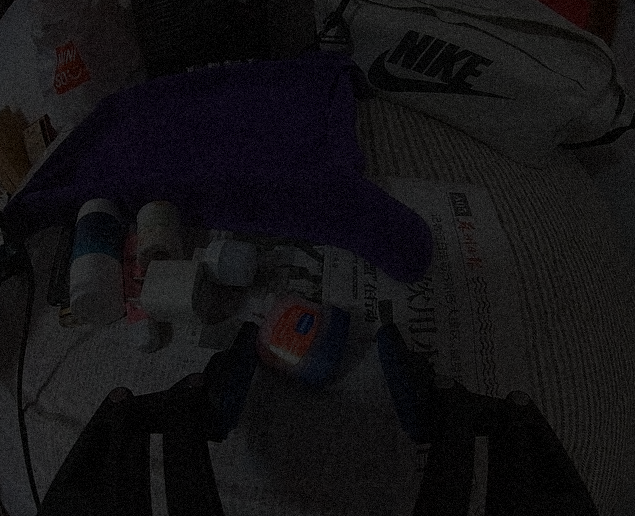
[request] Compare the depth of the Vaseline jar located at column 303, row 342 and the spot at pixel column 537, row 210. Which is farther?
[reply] spot at pixel column 537, row 210
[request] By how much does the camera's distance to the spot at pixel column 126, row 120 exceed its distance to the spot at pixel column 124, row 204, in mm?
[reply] 107
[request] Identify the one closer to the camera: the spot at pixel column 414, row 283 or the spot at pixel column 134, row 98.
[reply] spot at pixel column 414, row 283
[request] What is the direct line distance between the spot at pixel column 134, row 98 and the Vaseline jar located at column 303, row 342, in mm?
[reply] 371
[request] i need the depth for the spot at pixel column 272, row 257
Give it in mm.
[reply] 148
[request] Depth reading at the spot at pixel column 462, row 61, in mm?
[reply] 165
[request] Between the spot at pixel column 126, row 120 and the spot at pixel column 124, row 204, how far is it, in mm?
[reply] 214
